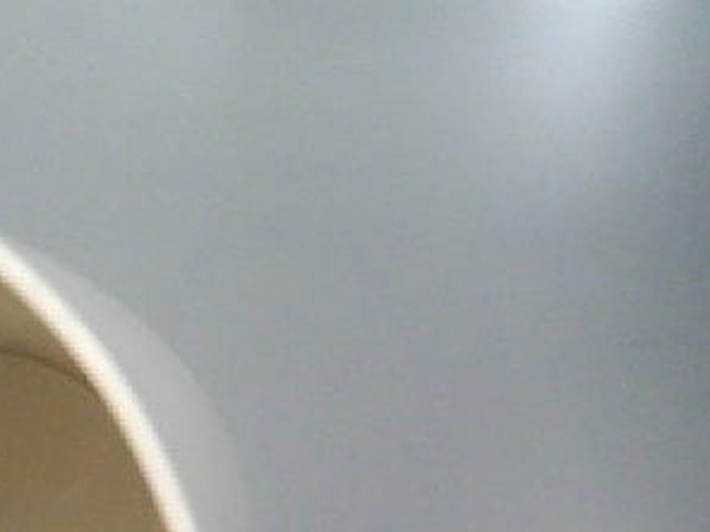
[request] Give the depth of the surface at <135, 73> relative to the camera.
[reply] 1793 mm
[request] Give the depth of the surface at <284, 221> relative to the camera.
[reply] 1558 mm
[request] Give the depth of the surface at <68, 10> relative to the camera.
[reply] 1917 mm
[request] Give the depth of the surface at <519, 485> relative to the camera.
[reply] 1267 mm
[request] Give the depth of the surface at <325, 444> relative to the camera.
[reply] 1301 mm
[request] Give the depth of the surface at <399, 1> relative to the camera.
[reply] 1914 mm
